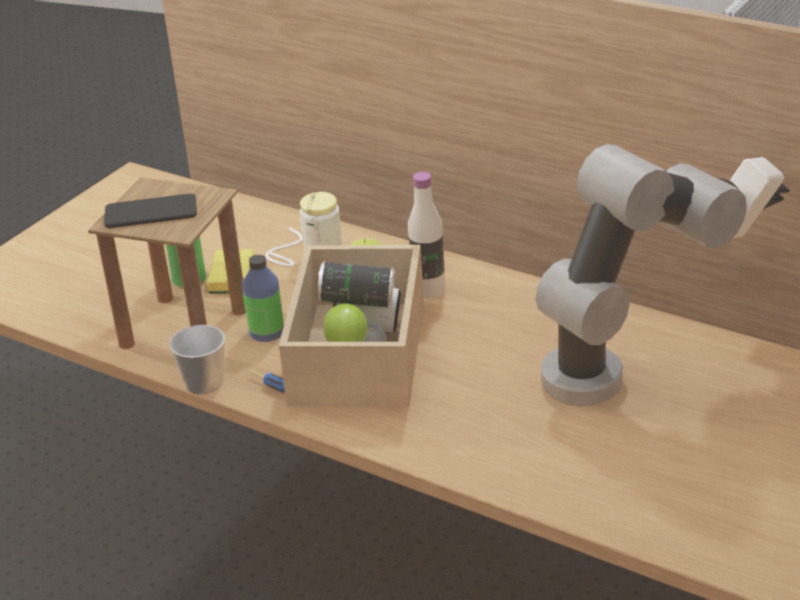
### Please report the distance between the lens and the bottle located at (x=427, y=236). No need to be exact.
Approx. 2.6 metres.

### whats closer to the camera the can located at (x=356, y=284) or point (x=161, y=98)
The can located at (x=356, y=284).

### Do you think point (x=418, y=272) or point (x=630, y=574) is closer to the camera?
Point (x=418, y=272).

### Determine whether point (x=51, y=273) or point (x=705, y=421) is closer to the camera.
Point (x=705, y=421).

